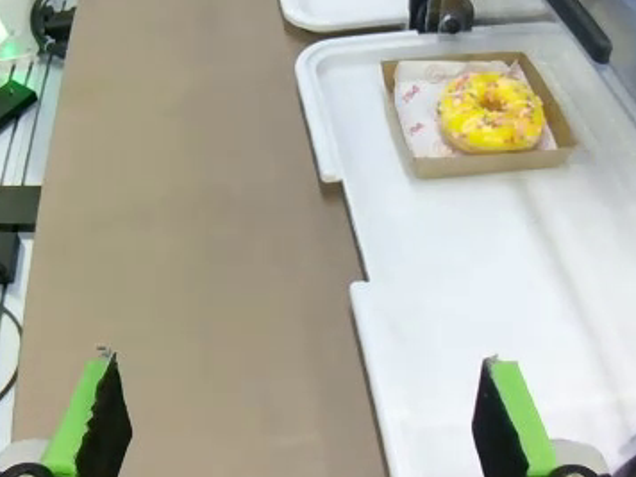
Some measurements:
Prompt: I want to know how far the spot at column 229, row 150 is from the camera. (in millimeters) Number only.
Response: 554

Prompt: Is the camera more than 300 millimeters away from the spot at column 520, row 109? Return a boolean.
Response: true

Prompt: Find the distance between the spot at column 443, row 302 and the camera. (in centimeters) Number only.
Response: 45.1

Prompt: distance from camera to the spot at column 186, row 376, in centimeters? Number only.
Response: 42.3

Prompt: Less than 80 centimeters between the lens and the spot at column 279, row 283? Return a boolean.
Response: true

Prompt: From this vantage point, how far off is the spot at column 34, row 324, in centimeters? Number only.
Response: 44.6

